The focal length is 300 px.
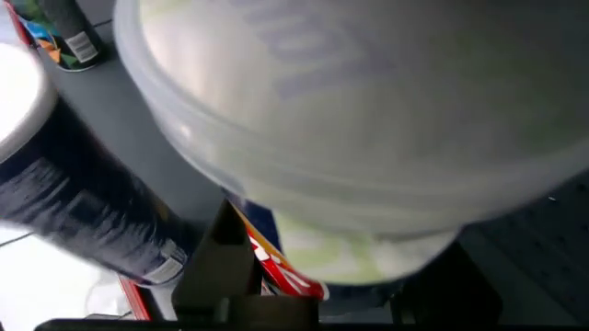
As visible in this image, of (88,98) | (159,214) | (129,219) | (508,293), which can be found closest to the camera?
(129,219)

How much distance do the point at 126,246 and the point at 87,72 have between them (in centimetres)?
32.6

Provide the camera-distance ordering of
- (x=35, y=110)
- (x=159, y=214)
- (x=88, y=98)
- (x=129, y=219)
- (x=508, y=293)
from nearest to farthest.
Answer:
(x=35, y=110) → (x=129, y=219) → (x=159, y=214) → (x=508, y=293) → (x=88, y=98)

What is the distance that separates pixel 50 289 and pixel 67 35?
280mm

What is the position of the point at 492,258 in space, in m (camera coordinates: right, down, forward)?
(0.192, 0.087, 0.283)

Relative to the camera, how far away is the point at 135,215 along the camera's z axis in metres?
0.178

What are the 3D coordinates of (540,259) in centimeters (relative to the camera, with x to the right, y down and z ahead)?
(21.6, 8.0, 25.7)

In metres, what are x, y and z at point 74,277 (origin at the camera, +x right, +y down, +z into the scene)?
(-0.204, 0.104, 0.285)

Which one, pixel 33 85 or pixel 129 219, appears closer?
pixel 33 85

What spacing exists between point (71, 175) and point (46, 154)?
1.7 centimetres

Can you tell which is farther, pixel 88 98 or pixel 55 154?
pixel 88 98

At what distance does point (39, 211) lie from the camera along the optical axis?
0.121m

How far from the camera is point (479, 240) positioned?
29.2cm

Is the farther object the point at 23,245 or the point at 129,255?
the point at 23,245

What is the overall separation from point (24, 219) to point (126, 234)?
6.1cm

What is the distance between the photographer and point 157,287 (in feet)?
0.853

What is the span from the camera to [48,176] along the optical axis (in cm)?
11.3

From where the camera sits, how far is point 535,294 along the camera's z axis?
0.268 m

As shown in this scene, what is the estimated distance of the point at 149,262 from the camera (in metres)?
0.215

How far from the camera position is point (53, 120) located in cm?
10.7

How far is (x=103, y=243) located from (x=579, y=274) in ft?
1.114

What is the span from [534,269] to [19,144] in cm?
36.3

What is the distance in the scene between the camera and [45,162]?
0.358 ft
